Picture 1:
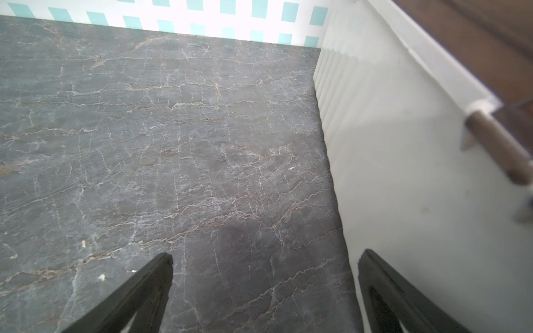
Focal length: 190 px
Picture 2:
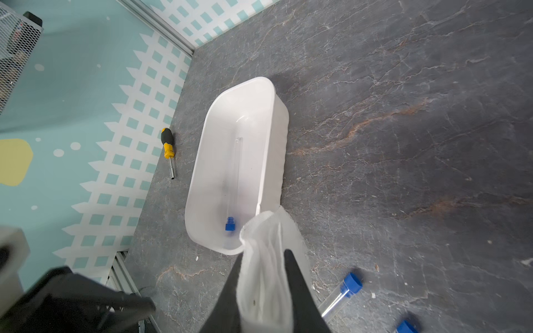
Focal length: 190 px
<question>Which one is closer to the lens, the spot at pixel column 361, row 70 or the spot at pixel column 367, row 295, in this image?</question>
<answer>spot at pixel column 367, row 295</answer>
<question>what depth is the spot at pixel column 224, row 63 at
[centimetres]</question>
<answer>51.7</answer>
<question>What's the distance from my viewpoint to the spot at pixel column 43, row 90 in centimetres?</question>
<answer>47.9</answer>
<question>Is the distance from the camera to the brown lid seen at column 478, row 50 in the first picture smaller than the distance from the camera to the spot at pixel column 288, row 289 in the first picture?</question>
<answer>yes</answer>
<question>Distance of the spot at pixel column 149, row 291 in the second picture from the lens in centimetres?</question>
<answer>44.1</answer>
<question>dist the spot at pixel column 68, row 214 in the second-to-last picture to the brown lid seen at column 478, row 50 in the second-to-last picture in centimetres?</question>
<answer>25.8</answer>
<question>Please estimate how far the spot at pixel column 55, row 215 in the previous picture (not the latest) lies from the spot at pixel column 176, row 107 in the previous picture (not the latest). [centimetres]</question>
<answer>14.6</answer>
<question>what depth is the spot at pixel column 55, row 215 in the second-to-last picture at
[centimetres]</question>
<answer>15.0</answer>
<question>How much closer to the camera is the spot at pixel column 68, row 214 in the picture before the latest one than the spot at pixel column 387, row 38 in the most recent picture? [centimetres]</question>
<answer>9.9</answer>
